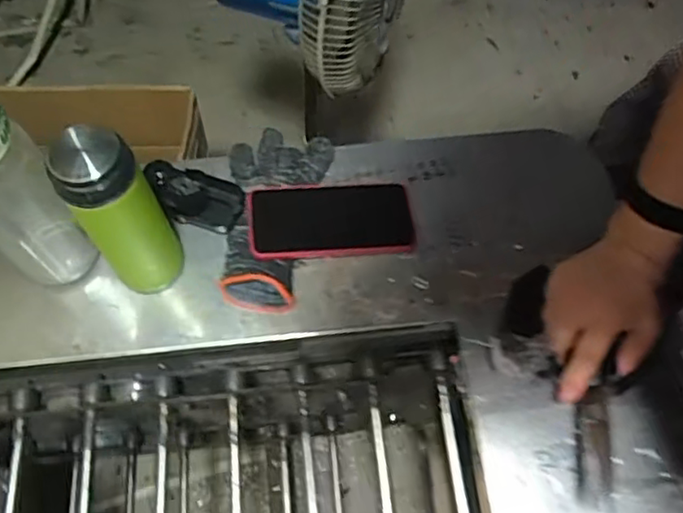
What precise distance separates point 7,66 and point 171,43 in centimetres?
43.0

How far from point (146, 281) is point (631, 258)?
0.44m

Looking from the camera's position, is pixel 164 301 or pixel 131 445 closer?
pixel 164 301

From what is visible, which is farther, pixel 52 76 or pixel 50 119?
pixel 52 76

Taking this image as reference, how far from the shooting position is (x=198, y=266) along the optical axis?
608mm

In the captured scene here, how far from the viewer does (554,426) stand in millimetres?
550

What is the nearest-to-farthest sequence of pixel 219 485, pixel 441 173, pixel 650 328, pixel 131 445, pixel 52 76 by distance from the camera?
pixel 650 328 < pixel 441 173 < pixel 131 445 < pixel 219 485 < pixel 52 76

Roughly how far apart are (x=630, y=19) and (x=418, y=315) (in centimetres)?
149.3

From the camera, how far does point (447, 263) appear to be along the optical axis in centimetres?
62.7

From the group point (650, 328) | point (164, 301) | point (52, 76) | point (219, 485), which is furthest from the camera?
point (52, 76)

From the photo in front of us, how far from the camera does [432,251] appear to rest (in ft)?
2.07

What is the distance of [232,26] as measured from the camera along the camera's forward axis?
60.93 inches

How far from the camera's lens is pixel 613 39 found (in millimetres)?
1684

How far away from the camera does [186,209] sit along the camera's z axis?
618 millimetres

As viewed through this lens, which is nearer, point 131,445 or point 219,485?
point 131,445

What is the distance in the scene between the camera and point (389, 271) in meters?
0.62

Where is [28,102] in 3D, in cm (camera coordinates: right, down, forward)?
(-41.2, -20.3, 81.4)

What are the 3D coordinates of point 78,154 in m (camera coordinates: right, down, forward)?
(-0.185, -0.071, 0.437)

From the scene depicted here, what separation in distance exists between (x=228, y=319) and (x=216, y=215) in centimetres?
10.7

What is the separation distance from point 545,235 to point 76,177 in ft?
1.42

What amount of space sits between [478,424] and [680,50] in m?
0.68

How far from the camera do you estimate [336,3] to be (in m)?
0.62

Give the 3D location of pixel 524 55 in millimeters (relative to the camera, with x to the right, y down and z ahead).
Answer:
(504, -556, 1730)
